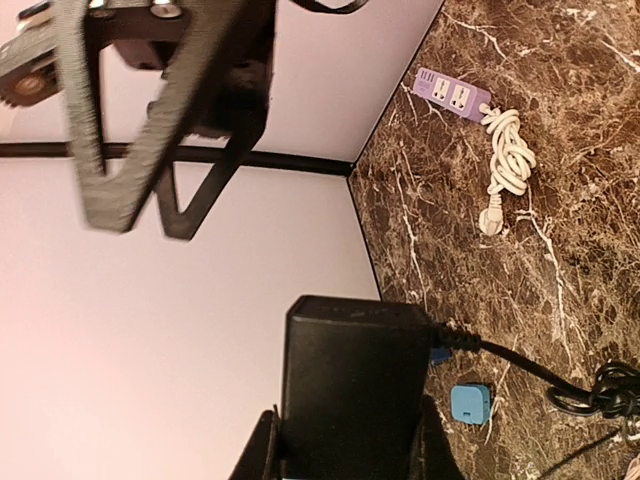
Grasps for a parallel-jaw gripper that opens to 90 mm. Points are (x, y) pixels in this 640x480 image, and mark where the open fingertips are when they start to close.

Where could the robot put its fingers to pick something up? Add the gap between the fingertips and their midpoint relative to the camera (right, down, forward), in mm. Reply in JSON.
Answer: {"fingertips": [[489, 179], [543, 185]], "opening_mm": 89, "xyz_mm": [246, -71, 363]}

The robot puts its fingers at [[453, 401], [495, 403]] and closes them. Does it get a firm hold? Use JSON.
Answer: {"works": true}

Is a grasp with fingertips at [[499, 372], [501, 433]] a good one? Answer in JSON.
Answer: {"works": false, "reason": "misses"}

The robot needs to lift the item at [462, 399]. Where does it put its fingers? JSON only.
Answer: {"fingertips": [[467, 426], [479, 375]]}

